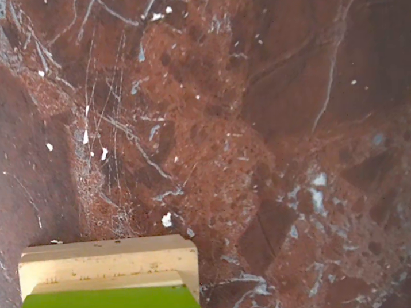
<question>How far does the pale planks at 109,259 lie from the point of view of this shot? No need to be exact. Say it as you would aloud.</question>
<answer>fifteen centimetres</answer>
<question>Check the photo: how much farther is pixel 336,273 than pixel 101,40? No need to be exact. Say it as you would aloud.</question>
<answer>three centimetres</answer>
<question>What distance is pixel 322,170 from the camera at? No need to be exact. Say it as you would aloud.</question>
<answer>twenty-one centimetres</answer>
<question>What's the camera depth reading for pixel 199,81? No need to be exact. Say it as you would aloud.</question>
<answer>nineteen centimetres</answer>
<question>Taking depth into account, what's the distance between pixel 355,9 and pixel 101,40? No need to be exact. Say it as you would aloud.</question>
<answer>eleven centimetres</answer>
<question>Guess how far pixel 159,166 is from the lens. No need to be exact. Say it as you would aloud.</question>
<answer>nineteen centimetres</answer>
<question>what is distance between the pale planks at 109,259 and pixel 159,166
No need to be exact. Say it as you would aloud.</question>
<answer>five centimetres</answer>
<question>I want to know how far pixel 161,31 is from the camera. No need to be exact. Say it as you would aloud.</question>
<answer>nineteen centimetres</answer>
